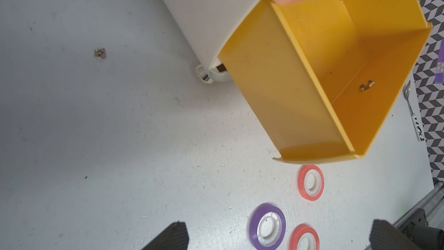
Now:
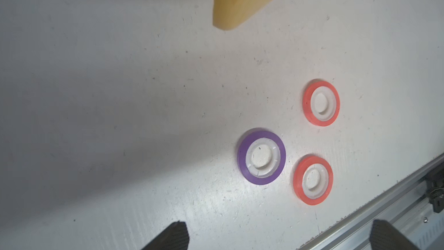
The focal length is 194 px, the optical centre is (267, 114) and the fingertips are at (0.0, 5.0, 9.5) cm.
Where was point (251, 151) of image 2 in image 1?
[260, 224]
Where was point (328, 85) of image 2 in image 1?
[316, 168]
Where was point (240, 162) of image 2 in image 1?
[251, 233]
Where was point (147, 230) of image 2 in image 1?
out of view
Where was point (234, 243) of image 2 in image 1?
out of view
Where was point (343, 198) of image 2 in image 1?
out of view
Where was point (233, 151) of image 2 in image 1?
[247, 223]
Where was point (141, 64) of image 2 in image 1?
[191, 155]
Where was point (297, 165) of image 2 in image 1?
[292, 234]
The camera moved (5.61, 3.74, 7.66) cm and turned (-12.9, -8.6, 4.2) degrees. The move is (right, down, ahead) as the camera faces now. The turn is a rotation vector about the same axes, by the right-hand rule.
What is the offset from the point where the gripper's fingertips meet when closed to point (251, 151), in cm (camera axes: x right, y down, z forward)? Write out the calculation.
In image 1: (260, 224)
Lens distortion: small
Without the rotation = (260, 224) rotated by (12.9, 8.6, -4.2) degrees = (295, 172)
Parallax in x = 295 - 251 = 44 px
Pixels from centre = 295 - 267 = 28 px
Depth = (focal length * move right - pixels from centre * move ahead) / parallax = (194 * 5.61 - 28 * 7.66) / 44 = (1088.34 - 214.48) / 44 = 873.86 / 44 = 19.9 cm
Right of the camera ≈ -1.7 cm
Down from the camera ≈ 3.6 cm
From the fingertips = (right, down, depth) - fingertips = (-1.7, 3.6, 19.9) - (0.0, 5.0, 9.5) = (-1.7, -1.4, 10.4) cm
If I closed now, would that point be between the fingertips? no
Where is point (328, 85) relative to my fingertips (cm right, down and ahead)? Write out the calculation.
In image 1: (316, 168)
Lens distortion: small, but non-square pixels can throw off triangulation
Estimated depth ≈ 24.7 cm
Right of the camera ≈ 7.7 cm
Down from the camera ≈ -3.5 cm
From the fingertips = (right, down, depth) - fingertips = (7.7, -3.5, 24.7) - (0.0, 5.0, 9.5) = (7.7, -8.5, 15.2) cm
If I closed now, would that point be between the fingertips? no
